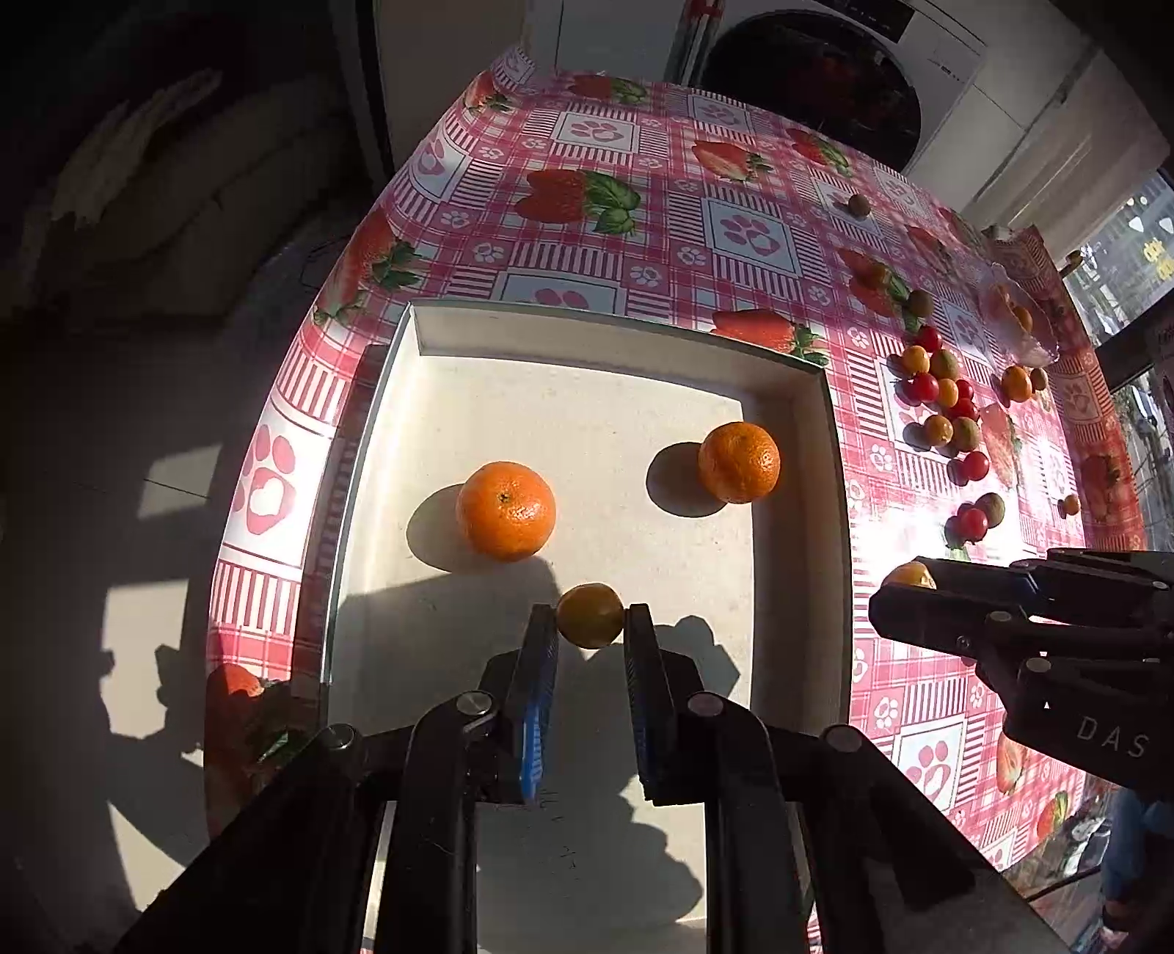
Operator: Guess how far the tray is from the lens.
Robot: Somewhere near 218 millimetres.
Operator: What does the yellow tomato measure across?
Robot: I'd estimate 19 millimetres.
